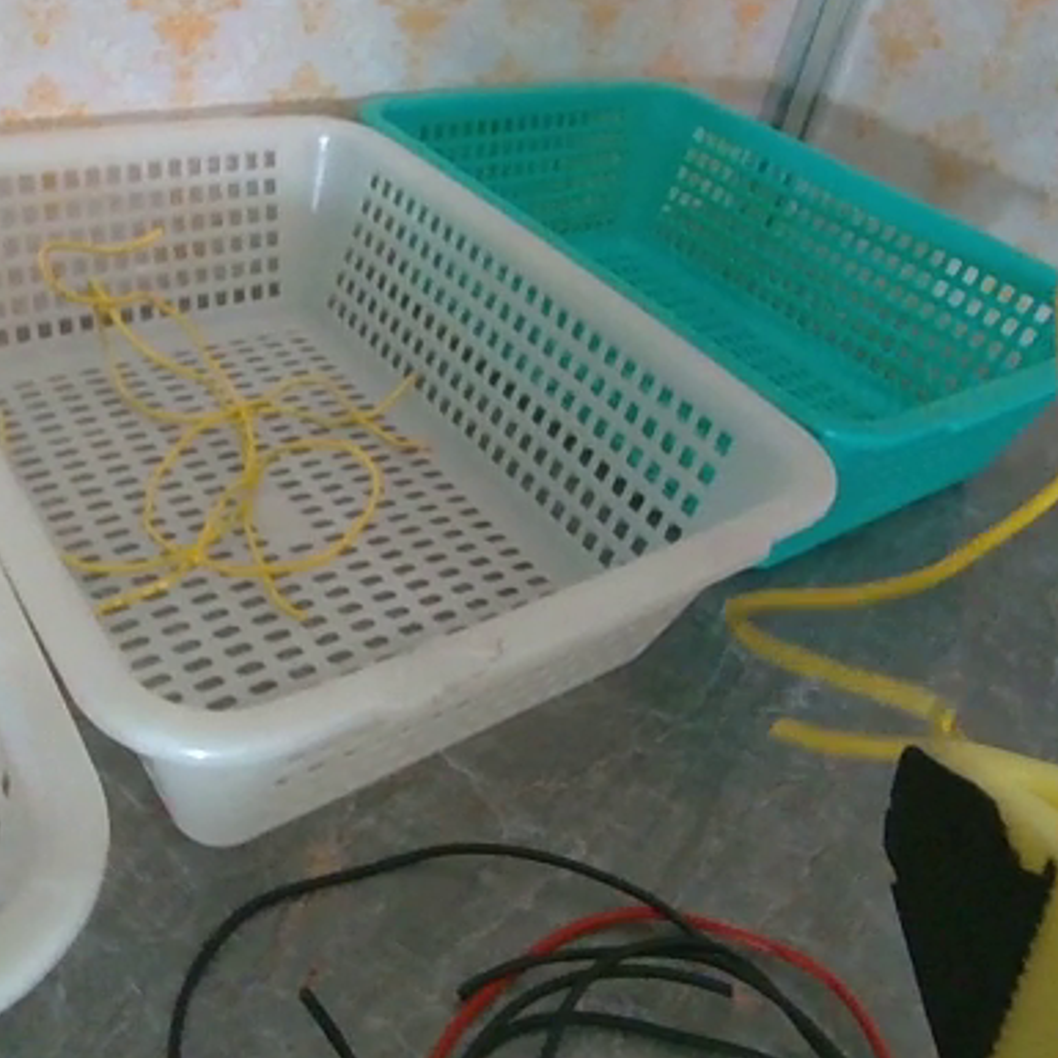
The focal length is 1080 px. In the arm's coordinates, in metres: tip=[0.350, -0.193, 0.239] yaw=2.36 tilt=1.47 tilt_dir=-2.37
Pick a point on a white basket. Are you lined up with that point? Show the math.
White basket: pixel (501, 581)
Where the gripper would land, going straight down: below the picture
Error right in the picture ≈ 0.068 m
Error up in the picture ≈ 0.275 m
Picture right, in the arm's axes = (cos(yaw), sin(yaw)) = (cos(2.36), sin(2.36)) = (-0.710, 0.704)
Picture up, in the arm's axes = (-sin(yaw), cos(yaw)) = (-0.704, -0.710)
Move = error right × picture right + error up × picture up = 0.068 × (-0.710, 0.704) + 0.275 × (-0.704, -0.710) = (-0.242, -0.147) m
New position = tip + move = (0.350, -0.193) + (-0.242, -0.147) = (0.108, -0.340) m
Length of the move = √((-0.242)² + (-0.147)²) = 0.283 m
Lined up (within 0.02 m)? 0.283 ≥ 0.02, so no
